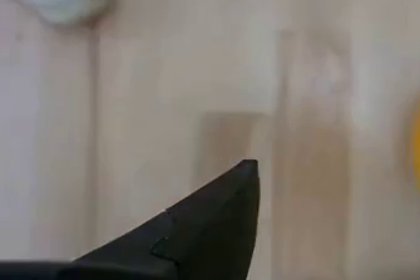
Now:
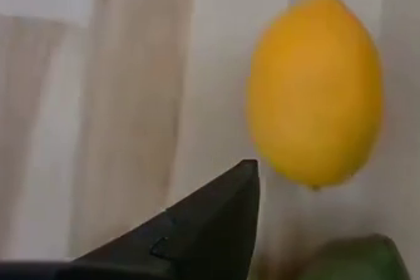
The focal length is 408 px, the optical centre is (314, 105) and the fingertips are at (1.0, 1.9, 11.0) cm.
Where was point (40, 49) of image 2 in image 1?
[239, 137]
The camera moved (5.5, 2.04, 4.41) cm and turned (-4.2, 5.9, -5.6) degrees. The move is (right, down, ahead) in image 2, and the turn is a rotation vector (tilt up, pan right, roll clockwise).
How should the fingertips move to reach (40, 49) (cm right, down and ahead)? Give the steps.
Match in image 1: (239, 137)
Lens distortion: small
Without the rotation = (239, 137) rotated by (4.2, -5.9, 5.6) degrees = (193, 98)
Parallax in x = 193 − 40 = 153 px
Pixels from centre = 193 − 314 = -121 px
Depth = (focal length × move right − pixels from centre × move ahead) ÷ parallax = (408 × 5.5 − (-121) × 4.41) ÷ 153 = (2244 − (-533.61)) ÷ 153 = 2777.61 ÷ 153 = 18.2 cm
Right of the camera = (x − centre x) × depth ÷ focal length = (40 − 314) × 18.2 ÷ 408 = -12.2 cm
Down from the camera = (y − centre y) × depth ÷ focal length = (49 − 105) × 18.2 ÷ 408 = -2.5 cm
From the fingertips = (right, down, depth) − fingertips = (-12.2, -2.5, 18.2) − (1.0, 1.9, 11.0) = (-13.2, -4.4, 7.2) cm
If I closed now, would that point be between the fingertips? no
